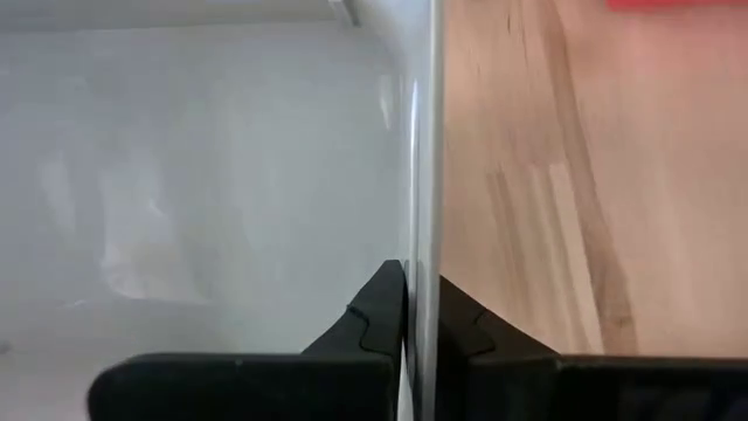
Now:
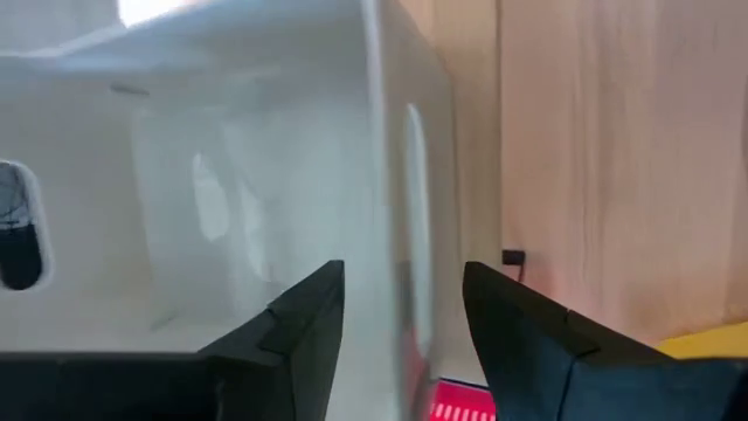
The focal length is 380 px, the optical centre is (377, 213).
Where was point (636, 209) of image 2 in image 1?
hidden
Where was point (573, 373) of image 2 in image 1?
on the gripper
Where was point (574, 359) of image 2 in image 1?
on the gripper
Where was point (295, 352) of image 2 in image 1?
on the gripper
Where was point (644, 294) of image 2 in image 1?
out of view
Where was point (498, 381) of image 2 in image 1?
on the gripper
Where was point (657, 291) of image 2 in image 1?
out of view
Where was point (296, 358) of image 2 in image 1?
on the gripper
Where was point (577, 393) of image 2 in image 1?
on the gripper
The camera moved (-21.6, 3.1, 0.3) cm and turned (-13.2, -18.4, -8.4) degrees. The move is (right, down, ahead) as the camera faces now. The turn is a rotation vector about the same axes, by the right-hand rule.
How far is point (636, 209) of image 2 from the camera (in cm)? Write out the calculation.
Same point in image 1: hidden, so can't triangulate
Depth by eye ~ 24.4 cm
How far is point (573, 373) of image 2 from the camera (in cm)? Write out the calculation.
Same point in image 1: it moves with the camera, so can't triangulate
Depth by eye ~ 5.9 cm
